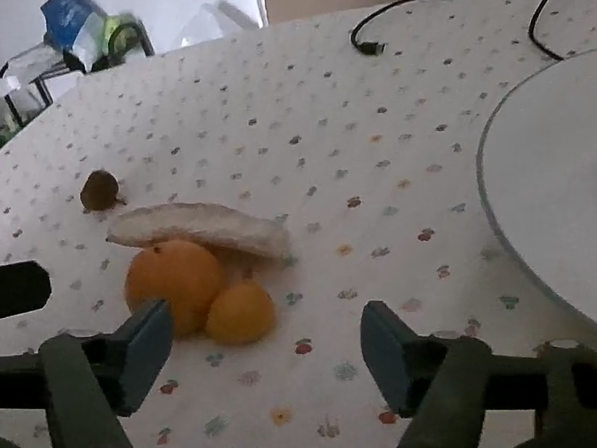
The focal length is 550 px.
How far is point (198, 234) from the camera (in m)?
0.233
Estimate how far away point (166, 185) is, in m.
0.331
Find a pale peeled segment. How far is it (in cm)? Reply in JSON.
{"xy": [203, 232], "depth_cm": 23.3}
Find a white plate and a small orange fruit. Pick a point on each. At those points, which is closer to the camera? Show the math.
White plate: at (569, 107), depth ~ 22.3 cm
Small orange fruit: at (241, 314), depth ~ 20.1 cm
Comparison: 20.1 < 22.3
Answer: small orange fruit
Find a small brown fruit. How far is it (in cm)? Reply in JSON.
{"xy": [99, 191], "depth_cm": 32.4}
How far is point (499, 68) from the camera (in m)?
0.322
